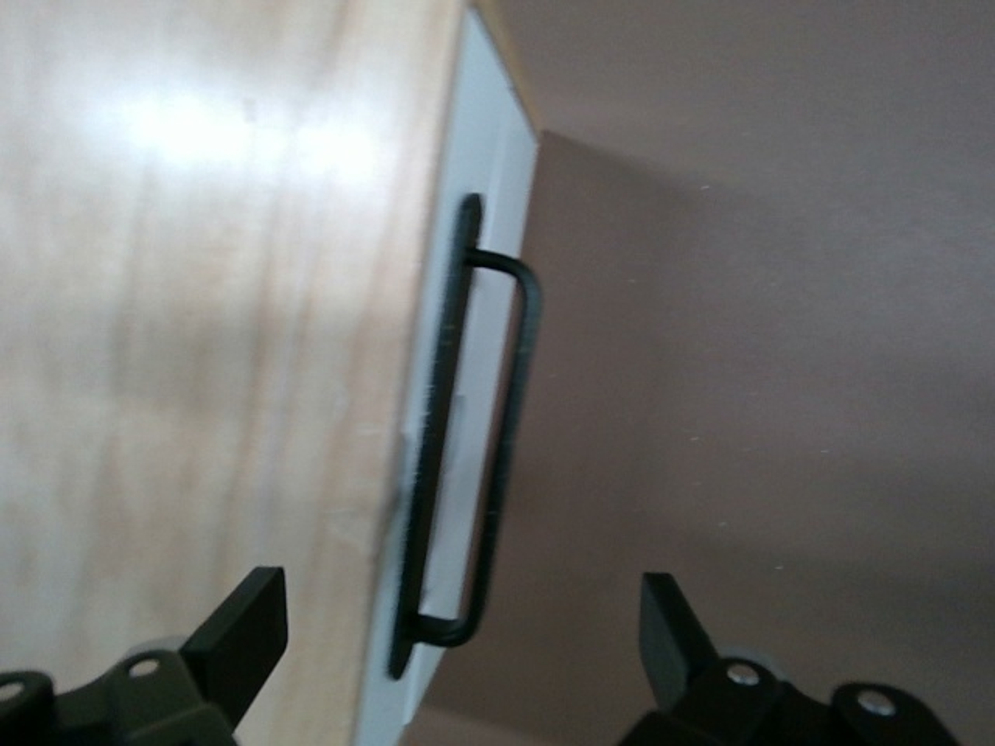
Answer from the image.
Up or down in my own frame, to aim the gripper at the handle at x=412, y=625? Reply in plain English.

To aim directly at the handle at x=412, y=625, the end effector must shift, in its own frame, down.

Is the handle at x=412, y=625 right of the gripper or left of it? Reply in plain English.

In the photo, the handle at x=412, y=625 is found to the left of the gripper.

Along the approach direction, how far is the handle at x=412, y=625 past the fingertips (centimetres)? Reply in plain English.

Along where the gripper points, the separation between its tips and the handle at x=412, y=625 is 5.7 cm.

